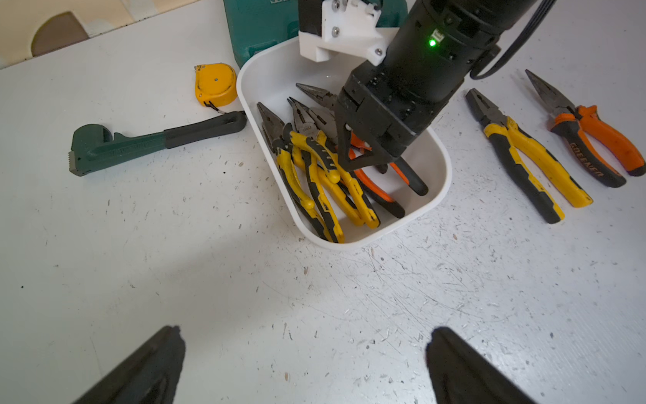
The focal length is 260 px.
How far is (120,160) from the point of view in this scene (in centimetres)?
31.3

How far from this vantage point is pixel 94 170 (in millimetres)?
310

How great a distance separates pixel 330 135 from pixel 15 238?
401 mm

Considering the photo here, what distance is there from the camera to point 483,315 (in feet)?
0.896

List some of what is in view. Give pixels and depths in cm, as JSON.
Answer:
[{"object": "case", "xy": [258, 16], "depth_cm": 33.7}, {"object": "pipe wrench", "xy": [130, 142], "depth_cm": 31.4}, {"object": "storage box", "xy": [437, 156], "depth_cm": 26.3}, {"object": "table", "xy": [218, 284], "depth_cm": 27.6}]

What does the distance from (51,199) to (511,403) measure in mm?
461

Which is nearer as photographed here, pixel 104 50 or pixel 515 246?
pixel 515 246

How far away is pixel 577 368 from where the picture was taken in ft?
0.855

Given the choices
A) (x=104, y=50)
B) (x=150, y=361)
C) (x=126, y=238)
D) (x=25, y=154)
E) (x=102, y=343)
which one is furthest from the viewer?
(x=104, y=50)

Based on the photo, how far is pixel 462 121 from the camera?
13.73 inches

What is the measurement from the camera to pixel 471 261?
0.951ft

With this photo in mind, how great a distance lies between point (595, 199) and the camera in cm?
31.5

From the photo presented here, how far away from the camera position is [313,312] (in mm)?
270

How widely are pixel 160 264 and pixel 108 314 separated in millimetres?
67

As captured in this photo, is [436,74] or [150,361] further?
[436,74]

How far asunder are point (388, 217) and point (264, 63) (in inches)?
9.04

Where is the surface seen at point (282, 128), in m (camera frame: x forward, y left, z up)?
(0.299, 0.049, 0.082)

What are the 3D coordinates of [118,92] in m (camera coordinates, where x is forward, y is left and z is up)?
(0.359, 0.307, 0.153)
